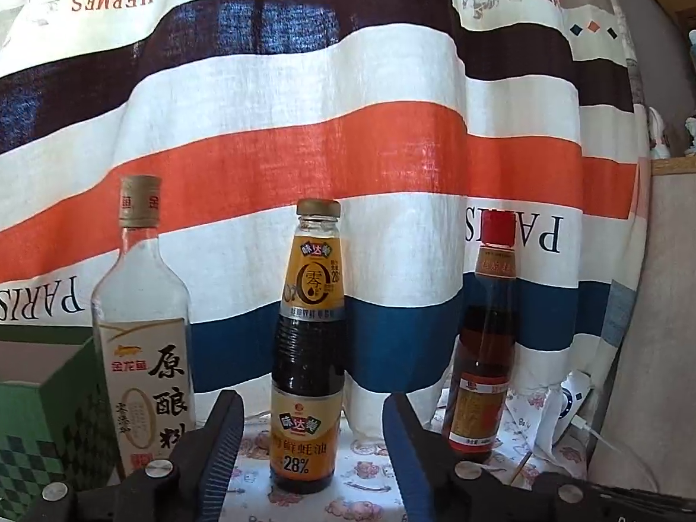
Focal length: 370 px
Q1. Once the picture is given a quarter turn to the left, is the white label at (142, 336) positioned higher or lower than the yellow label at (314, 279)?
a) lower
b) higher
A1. a

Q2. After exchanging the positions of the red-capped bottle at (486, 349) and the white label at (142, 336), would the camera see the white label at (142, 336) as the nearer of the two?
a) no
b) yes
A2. a

